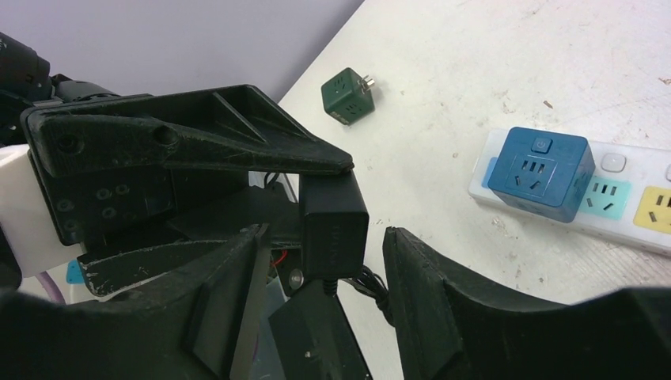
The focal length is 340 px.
lens-to-surface at [70, 218] distance (cm) ... 14.7
the surface at [565, 66] range from camera (cm) ... 36.6
distance from camera to the surface at [211, 174] (cm) ... 19.4
d(the surface at [565, 66], the surface at [465, 193]) (cm) ... 17.1
more distant of the surface at [364, 141] / the surface at [24, 215] ... surface at [364, 141]
the surface at [465, 193] distance from lens (cm) ... 39.9
depth at the surface at [534, 184] (cm) ... 27.2
